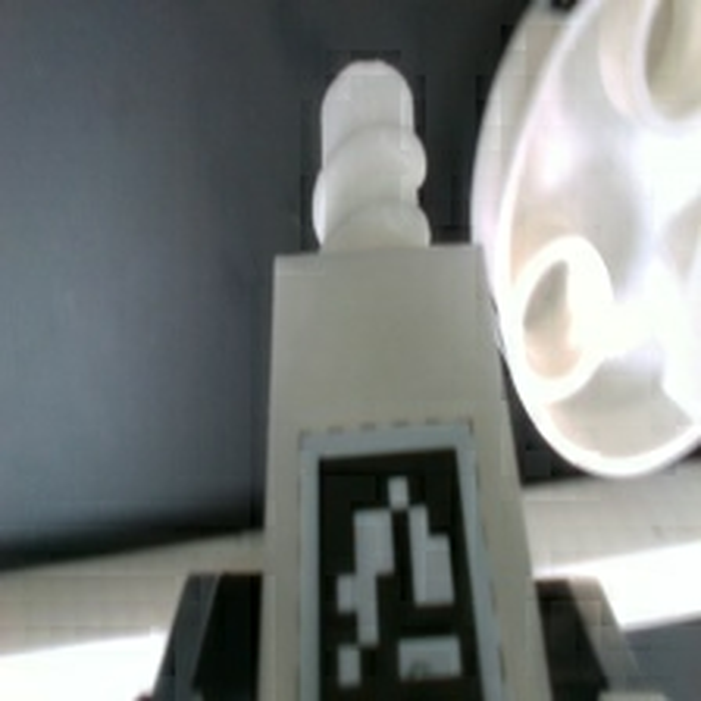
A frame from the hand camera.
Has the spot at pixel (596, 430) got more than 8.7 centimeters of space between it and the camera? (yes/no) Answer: Yes.
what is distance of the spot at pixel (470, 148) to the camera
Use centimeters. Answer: Approximately 17.6 centimeters.
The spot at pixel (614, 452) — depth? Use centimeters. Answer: Approximately 17.5 centimeters.
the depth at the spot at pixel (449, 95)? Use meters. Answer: Approximately 0.171 meters.
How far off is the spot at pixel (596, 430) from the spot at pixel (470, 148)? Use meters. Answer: Approximately 0.074 meters.
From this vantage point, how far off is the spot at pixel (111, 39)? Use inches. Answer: Approximately 6.4 inches.
